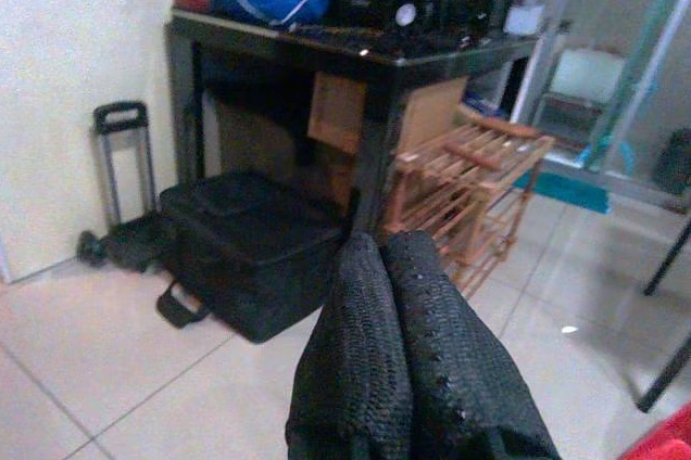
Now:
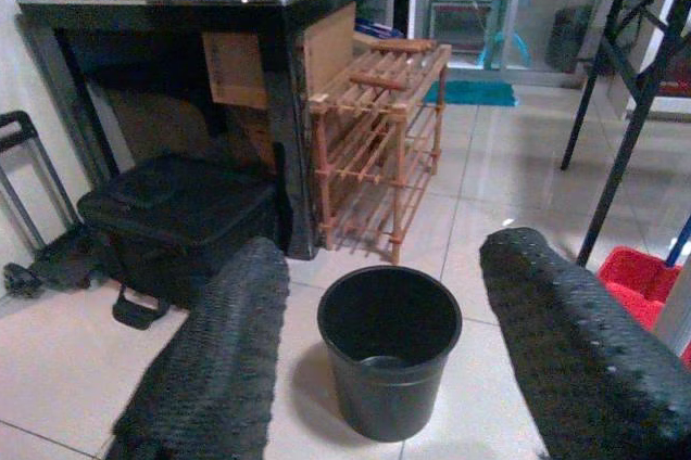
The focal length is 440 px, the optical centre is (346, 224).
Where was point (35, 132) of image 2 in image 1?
[147, 122]
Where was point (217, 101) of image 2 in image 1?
[311, 135]
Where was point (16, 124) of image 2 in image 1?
[135, 111]
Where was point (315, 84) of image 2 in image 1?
[408, 143]
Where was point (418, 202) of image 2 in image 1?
[479, 284]
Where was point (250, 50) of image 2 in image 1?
[356, 97]
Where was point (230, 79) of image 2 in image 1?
[330, 119]
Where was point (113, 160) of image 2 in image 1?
[203, 163]
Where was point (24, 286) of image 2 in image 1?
[92, 254]
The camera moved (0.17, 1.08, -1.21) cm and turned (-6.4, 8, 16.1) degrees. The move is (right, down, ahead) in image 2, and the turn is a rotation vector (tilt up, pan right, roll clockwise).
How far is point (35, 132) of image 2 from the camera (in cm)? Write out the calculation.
Same point in image 1: (147, 122)
Lens distortion: small
Corrected for the turn = (147, 122) rotated by (6.4, -8, -16.1) degrees = (30, 134)
Disparity in x = 30 - 35 = -5 px, too small to triangulate
Estimated depth ≈ 107.9 cm
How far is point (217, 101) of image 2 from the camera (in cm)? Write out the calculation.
Same point in image 1: (311, 135)
Lens distortion: small
Corrected for the turn = (311, 135) rotated by (6.4, -8, -16.1) degrees = (215, 103)
Disparity in x = 215 - 217 = -2 px, too small to triangulate
Estimated depth ≈ 111.7 cm
